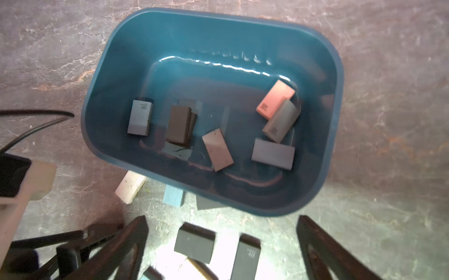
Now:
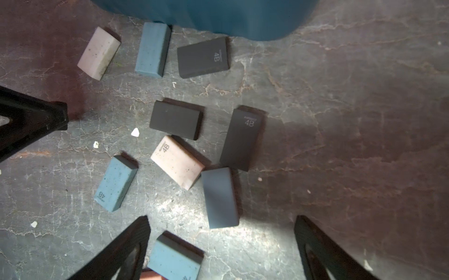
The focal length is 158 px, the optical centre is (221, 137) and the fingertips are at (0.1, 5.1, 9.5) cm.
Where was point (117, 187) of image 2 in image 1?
out of view
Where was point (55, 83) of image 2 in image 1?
[92, 200]
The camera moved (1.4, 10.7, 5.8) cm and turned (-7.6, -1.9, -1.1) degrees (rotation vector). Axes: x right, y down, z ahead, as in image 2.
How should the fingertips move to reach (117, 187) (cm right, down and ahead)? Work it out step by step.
Match in image 1: out of view, so can't triangulate
Depth ≈ 14.8 cm
Right of the camera ≈ -9.8 cm
Down from the camera ≈ 4.4 cm
Offset = (right, down, depth) − fingertips = (-9.8, 4.4, 14.8) − (0.1, 5.1, 9.5) = (-9.9, -0.7, 5.3) cm
Between the fingers? no
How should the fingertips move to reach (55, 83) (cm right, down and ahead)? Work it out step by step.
Match in image 1: (92, 200)
Lens distortion: small, but non-square pixels can throw off triangulation
Depth ≈ 18.0 cm
Right of the camera ≈ -19.1 cm
Down from the camera ≈ -5.8 cm
Offset = (right, down, depth) − fingertips = (-19.1, -5.8, 18.0) − (0.1, 5.1, 9.5) = (-19.2, -10.9, 8.5) cm
Between the fingers? no
